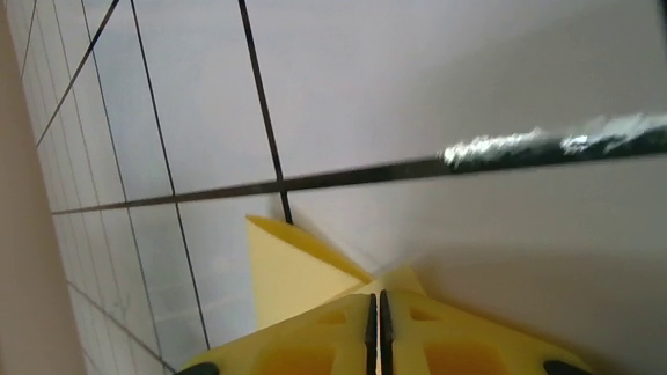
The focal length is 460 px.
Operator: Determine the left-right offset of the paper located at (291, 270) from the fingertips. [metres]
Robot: 0.024 m to the left or so.
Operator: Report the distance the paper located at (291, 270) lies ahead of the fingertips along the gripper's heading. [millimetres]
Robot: 28 mm or so.
